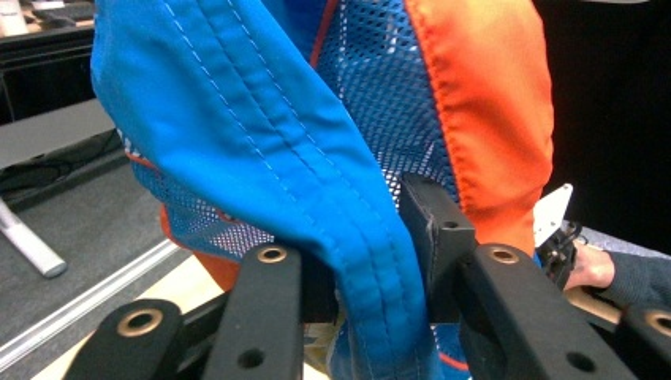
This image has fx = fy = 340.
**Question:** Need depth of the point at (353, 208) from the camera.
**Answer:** 79 millimeters

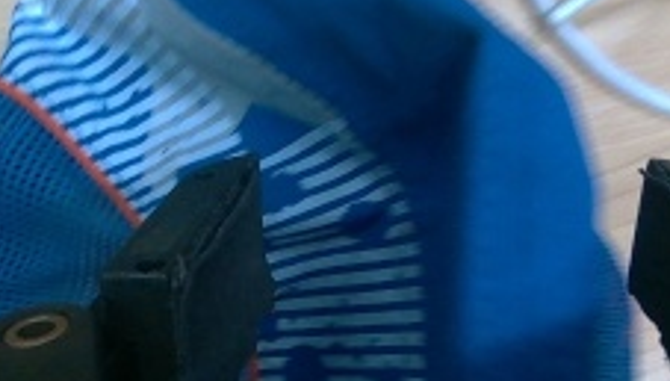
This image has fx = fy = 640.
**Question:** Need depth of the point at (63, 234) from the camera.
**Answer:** 128 millimeters

